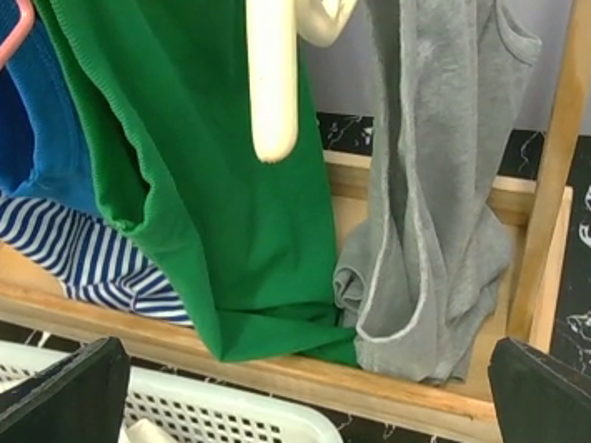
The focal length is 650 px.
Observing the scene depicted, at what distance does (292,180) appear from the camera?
0.488m

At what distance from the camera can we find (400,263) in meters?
0.339

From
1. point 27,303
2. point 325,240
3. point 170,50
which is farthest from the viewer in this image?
point 27,303

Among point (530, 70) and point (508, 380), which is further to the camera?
point (530, 70)

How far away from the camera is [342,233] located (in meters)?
0.621

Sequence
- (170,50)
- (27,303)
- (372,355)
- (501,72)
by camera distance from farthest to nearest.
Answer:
(27,303), (372,355), (501,72), (170,50)

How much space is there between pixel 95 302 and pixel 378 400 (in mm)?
253

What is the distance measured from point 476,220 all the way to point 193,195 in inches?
8.51

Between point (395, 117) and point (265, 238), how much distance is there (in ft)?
0.660

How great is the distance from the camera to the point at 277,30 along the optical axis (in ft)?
0.453

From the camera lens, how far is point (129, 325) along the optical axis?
541 millimetres

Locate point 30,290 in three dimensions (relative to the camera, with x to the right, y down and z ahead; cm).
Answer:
(-24.1, 6.3, 59.4)

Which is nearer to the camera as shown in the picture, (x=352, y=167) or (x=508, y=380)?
(x=508, y=380)

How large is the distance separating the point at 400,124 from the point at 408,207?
46 millimetres

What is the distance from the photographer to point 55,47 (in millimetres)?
273

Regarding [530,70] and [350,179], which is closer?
[530,70]

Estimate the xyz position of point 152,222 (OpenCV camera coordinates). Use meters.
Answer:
(-0.064, 0.001, 0.295)

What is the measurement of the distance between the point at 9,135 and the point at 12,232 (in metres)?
0.100

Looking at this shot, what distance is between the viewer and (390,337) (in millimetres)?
326

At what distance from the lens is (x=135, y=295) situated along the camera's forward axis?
520mm

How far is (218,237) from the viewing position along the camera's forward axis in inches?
16.31

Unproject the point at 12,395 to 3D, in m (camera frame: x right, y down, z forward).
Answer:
(-0.047, 0.029, 0.107)

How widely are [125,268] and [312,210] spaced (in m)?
0.148
